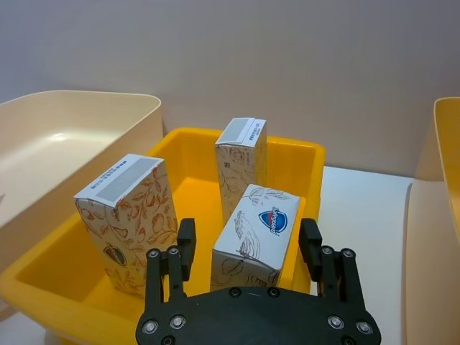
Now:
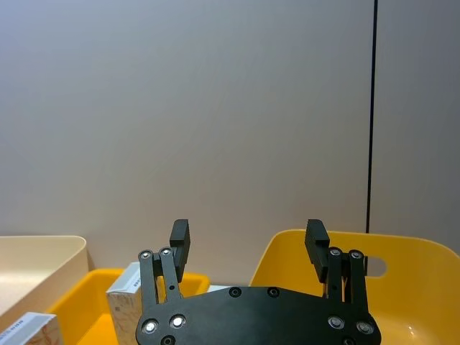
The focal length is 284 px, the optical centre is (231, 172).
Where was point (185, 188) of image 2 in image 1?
[292, 36]
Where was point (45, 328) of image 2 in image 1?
[155, 172]
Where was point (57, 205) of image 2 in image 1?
[124, 55]
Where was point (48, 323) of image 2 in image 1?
[158, 167]
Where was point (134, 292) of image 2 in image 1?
[252, 145]
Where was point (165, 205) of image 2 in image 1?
[261, 59]
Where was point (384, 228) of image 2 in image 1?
out of view
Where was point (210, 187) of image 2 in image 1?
[328, 36]
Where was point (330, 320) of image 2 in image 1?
on the gripper
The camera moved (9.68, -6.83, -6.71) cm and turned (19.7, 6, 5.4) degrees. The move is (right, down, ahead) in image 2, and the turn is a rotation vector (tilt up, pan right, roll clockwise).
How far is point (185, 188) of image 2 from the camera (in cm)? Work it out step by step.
Match in image 1: (292, 36)
Lens distortion: small
Corrected for the turn = (292, 36) rotated by (-19.7, -6, -5.4) degrees = (250, 141)
Shift in x = 250 - 185 = 65 px
Pixels from centre = 250 - 231 = 19 px
Depth = (focal length * move right - pixels from centre * move ahead) / shift = (284 * 9.68 - 19 * (-6.71)) / 65 = (2749.12 - (-127.49)) / 65 = 2876.61 / 65 = 44.3 cm
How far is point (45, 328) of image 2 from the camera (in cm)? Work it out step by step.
Match in image 1: (155, 172)
Lens distortion: small
Corrected for the turn = (155, 172) rotated by (-19.7, -6, -5.4) degrees = (121, 285)
Shift in x = 121 - 45 = 76 px
Pixels from centre = 121 - 231 = -110 px
Depth = (focal length * move right - pixels from centre * move ahead) / shift = (284 * 9.68 - (-110) * (-6.71)) / 76 = (2749.12 - 738.1) / 76 = 2011.02 / 76 = 26.5 cm
